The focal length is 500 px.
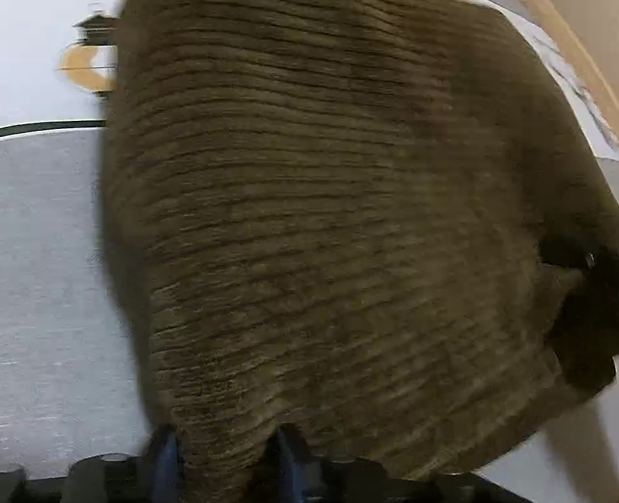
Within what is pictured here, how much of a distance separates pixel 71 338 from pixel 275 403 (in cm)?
9.3

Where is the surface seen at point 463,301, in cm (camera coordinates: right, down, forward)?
(7.2, 2.2, 22.3)

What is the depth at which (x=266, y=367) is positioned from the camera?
0.468 ft

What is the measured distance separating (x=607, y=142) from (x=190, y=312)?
2.776 ft

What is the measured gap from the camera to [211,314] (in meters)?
0.14

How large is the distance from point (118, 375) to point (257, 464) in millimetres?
78

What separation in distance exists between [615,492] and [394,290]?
358 mm

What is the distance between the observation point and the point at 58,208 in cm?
20.0

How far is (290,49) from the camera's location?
19.4 centimetres

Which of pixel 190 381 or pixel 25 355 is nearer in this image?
pixel 190 381

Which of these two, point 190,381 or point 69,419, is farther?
point 69,419

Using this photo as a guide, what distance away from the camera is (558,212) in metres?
0.27

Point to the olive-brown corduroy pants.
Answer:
[331, 192]

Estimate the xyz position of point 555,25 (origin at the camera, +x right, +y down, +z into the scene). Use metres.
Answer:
(0.517, -0.472, 0.861)

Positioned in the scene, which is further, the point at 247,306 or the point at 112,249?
the point at 112,249

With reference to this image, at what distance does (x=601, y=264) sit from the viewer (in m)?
0.25

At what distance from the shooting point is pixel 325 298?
171 mm

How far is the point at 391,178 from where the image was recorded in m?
0.21
